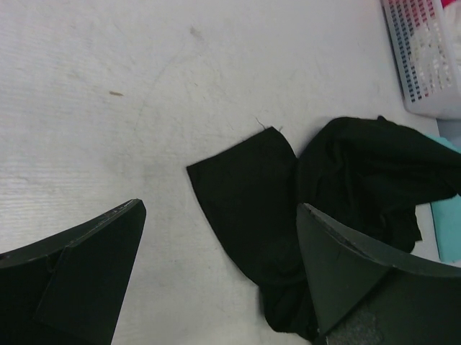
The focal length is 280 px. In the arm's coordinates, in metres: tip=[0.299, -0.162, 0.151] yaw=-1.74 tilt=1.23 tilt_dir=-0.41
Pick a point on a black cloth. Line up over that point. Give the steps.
Black cloth: pixel (365, 172)
Where the gripper would land: (145, 226)
Error right in the image ≈ 0.285 m
Error up in the image ≈ 0.088 m
Image right, in the arm's axes = (cos(yaw), sin(yaw)) = (cos(-1.74), sin(-1.74)) = (-0.168, -0.986)
Image up, in the arm's axes = (-sin(yaw), cos(yaw)) = (0.986, -0.168)
Move = error right × image right + error up × image up = 0.285 × (-0.168, -0.986) + 0.088 × (0.986, -0.168) = (0.039, -0.296) m
New position = tip + move = (0.299, -0.162) + (0.039, -0.296) = (0.338, -0.458) m
Distance to move = √(0.039² + (-0.296)²) = 0.299 m
Lined up already (within 0.02 m)? 0.299 ≥ 0.02, so no
